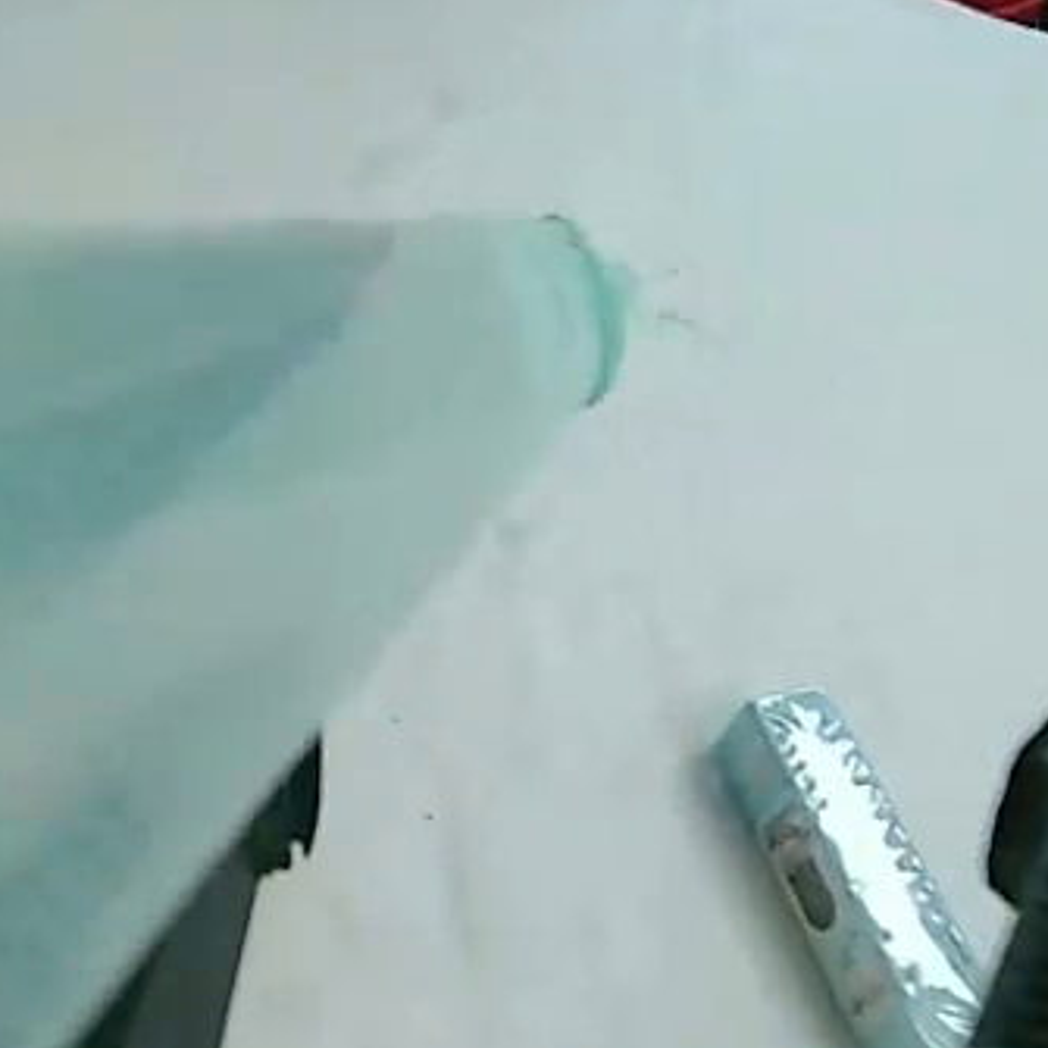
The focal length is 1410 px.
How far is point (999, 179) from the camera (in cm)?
36.8
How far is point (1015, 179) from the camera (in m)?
0.369
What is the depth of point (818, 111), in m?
0.367
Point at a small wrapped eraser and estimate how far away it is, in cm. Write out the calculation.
Position in the image: (843, 871)
Edges: (792, 908), (912, 848)
Span in the image = sqrt((912 - 792)^2 + (908 - 848)^2) = 134 px
Actual span: about 2.0 cm
Distance from the camera = focal length * actual span / span in the image = 1410 * 2.0 / 134 = 21.0 cm
